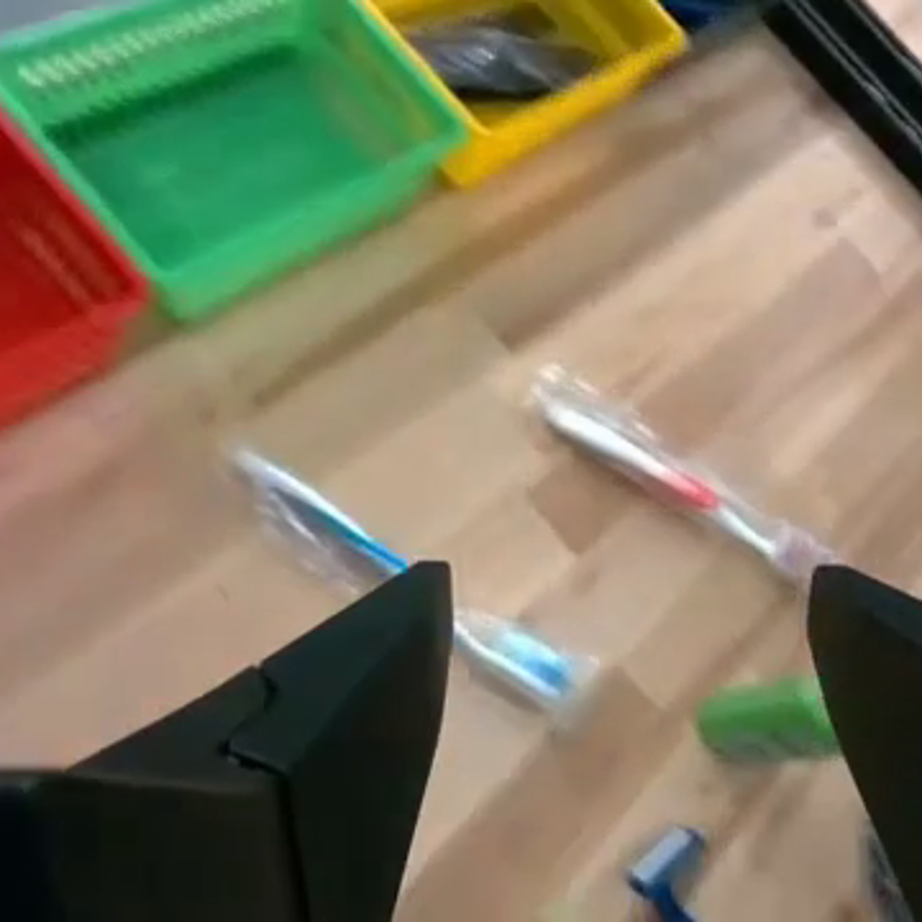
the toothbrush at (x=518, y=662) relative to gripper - left by 1 inch, down by 5 inches, forward by 8 inches
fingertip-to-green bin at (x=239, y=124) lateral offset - left by 6 inches
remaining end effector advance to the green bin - 12 inches
